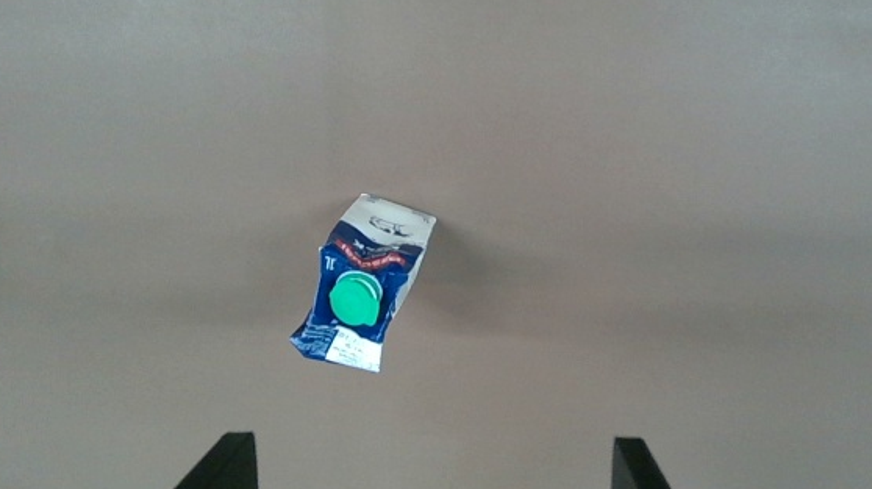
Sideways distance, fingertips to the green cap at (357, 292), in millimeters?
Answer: left by 66 millimeters
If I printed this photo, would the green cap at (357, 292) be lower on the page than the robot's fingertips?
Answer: no
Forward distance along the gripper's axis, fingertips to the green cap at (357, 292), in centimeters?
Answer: 22.3 centimeters
